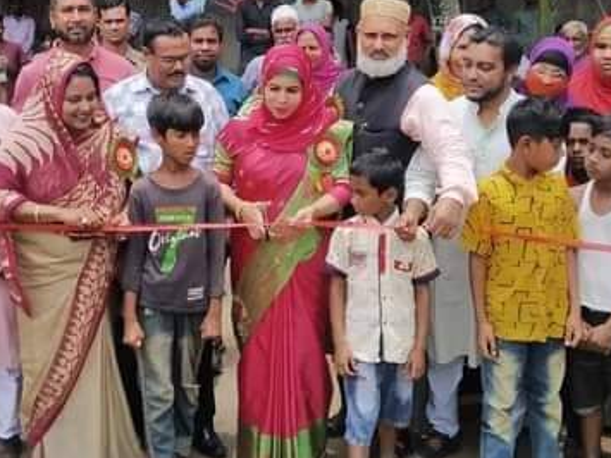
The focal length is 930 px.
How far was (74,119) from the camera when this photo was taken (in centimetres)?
321

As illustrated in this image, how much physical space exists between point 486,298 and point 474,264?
13 centimetres

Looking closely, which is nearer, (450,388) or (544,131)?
(544,131)

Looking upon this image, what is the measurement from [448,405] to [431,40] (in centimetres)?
717

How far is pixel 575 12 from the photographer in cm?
1269

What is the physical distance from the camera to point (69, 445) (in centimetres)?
340

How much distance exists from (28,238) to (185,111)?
2.53ft

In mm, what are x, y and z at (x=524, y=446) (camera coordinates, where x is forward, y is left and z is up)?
(3818, -849, -845)

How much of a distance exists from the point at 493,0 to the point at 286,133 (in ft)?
29.6

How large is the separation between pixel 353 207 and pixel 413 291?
37 centimetres

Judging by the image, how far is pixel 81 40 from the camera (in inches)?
156

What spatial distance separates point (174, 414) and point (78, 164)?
3.33ft

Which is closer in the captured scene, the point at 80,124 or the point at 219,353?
the point at 80,124

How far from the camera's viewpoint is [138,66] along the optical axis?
463 cm

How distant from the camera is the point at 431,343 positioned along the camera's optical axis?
3.70 m

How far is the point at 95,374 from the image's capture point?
3.39m

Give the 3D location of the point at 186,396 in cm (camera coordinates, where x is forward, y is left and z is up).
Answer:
(353, 45, -63)

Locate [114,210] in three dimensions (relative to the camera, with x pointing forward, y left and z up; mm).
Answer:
(3369, 703, 66)

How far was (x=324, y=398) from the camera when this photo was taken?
357 centimetres

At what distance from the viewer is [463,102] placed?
3.69 m
